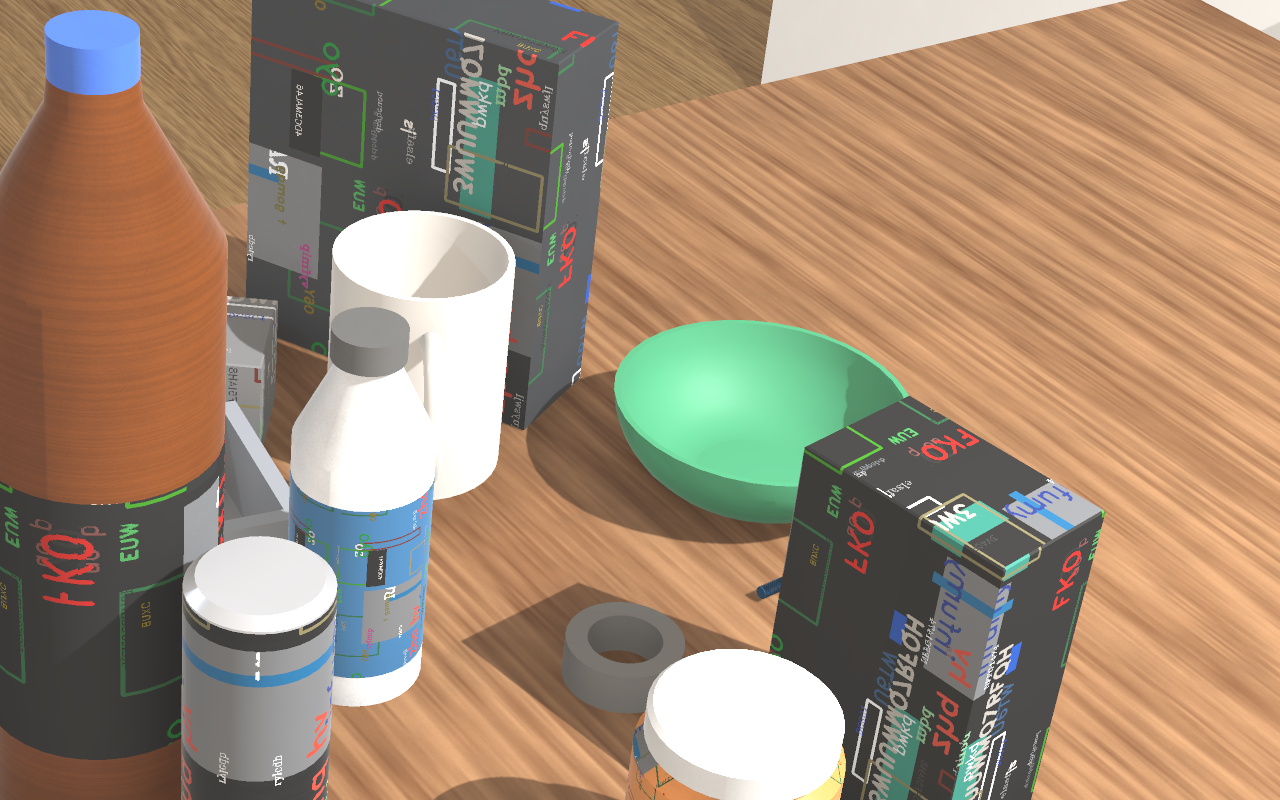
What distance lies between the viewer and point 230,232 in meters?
1.30

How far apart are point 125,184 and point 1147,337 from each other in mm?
690

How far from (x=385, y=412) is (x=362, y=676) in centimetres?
12.1

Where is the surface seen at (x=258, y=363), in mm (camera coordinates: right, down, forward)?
(-173, -17, 1090)

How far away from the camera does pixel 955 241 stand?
1.38m

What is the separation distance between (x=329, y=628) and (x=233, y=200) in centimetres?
209.3

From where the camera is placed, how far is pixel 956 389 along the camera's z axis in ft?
4.07

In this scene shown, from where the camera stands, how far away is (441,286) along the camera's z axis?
1.14 m

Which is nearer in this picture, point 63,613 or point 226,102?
point 63,613

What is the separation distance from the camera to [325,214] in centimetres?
116.1

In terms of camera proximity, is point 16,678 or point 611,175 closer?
point 16,678

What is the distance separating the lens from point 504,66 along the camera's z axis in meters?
1.07

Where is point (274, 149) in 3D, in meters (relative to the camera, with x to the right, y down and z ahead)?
(-0.176, -0.120, 1.157)

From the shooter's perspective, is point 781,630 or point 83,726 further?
point 781,630

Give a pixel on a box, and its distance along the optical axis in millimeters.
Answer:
[435,143], 1111 millimeters

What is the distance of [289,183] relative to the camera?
3.814ft

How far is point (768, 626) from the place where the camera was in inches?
41.62

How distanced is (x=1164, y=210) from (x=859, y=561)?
0.60m
